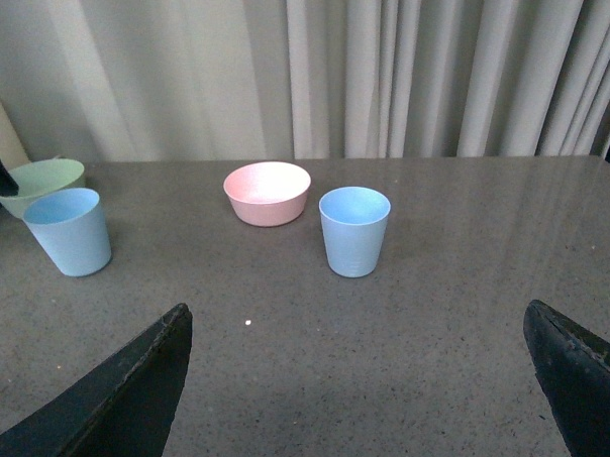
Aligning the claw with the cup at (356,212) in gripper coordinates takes 3cm to the right and 16cm down.
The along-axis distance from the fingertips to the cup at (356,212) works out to 34cm.
